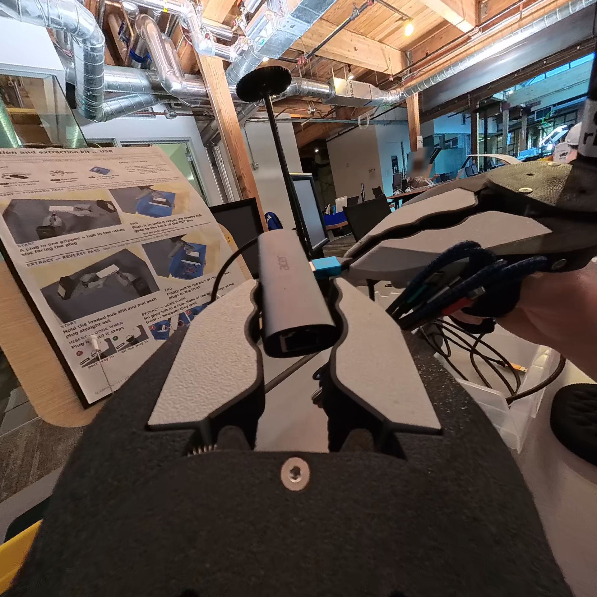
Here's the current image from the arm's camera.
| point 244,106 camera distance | 3415 mm |
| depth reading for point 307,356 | 574 mm |
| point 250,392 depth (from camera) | 69 mm |
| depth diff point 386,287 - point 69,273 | 503 mm |
